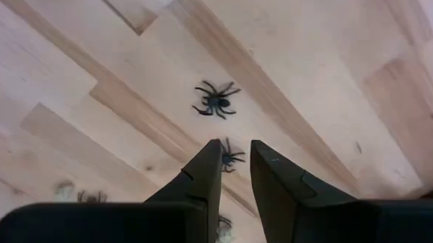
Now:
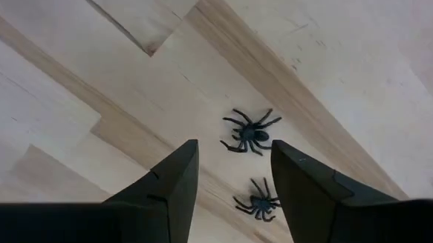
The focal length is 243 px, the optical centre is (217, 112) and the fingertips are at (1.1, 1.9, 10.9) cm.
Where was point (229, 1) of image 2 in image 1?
out of view
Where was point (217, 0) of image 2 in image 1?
out of view
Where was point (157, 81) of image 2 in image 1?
[144, 56]
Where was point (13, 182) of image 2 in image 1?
[23, 134]
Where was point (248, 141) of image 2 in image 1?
[214, 106]
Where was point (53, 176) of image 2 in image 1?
[56, 131]
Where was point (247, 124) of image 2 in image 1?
[213, 93]
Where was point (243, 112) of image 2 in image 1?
[210, 84]
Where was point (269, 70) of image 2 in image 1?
[231, 51]
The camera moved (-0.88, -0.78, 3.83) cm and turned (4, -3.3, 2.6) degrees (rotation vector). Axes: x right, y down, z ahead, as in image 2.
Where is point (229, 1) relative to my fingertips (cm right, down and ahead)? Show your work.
Match in image 1: out of view, so can't triangulate
Depth by eye ≈ 11.0 cm
Right of the camera = (x − centre x) × depth ÷ focal length = (229 − 217) × 11.0 ÷ 243 = 0.5 cm
Down from the camera = (y − centre y) × depth ÷ focal length = (1 − 112) × 11.0 ÷ 243 = -5.0 cm
From the fingertips = (right, down, depth) − fingertips = (0.5, -5.0, 11.0) − (1.1, 1.9, 10.9) = (-0.6, -6.9, 0.1) cm
Is that point where the fingertips would close? no
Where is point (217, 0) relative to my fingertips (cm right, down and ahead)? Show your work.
Match in image 1: out of view, so can't triangulate
Depth by eye ≈ 10.9 cm
Right of the camera = (x − centre x) × depth ÷ focal length = (217 − 217) × 10.9 ÷ 243 = 0.0 cm
Down from the camera = (y − centre y) × depth ÷ focal length = (0 − 112) × 10.9 ÷ 243 = -5.0 cm
From the fingertips = (right, down, depth) − fingertips = (0.0, -5.0, 10.9) − (1.1, 1.9, 10.9) = (-1.1, -6.9, 0.0) cm
Is that point where the fingertips would close? no
